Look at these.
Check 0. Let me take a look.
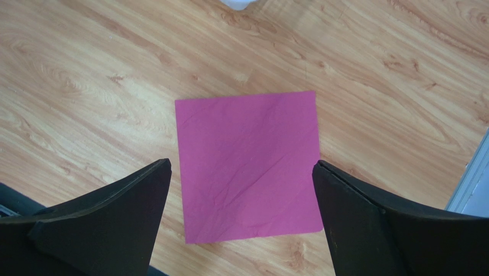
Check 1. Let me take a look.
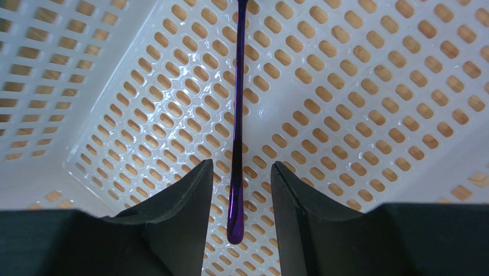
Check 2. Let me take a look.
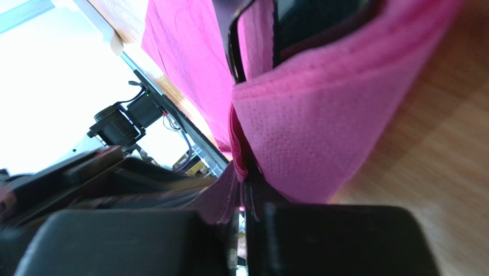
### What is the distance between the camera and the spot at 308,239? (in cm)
about 3.1 cm

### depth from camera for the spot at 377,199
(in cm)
about 7.4 cm

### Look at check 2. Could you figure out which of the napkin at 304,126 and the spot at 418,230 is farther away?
the napkin at 304,126

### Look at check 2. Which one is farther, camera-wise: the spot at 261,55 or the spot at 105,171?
the spot at 105,171

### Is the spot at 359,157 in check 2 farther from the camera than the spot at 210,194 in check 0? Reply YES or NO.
NO

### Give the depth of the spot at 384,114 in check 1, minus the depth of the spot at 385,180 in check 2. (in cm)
7.2 cm

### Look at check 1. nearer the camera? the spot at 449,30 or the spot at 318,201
the spot at 318,201

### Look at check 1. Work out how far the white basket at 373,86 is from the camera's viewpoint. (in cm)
about 13.3 cm

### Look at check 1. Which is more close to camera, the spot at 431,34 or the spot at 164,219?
the spot at 164,219

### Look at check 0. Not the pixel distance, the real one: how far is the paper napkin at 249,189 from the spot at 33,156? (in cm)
about 30.7 cm

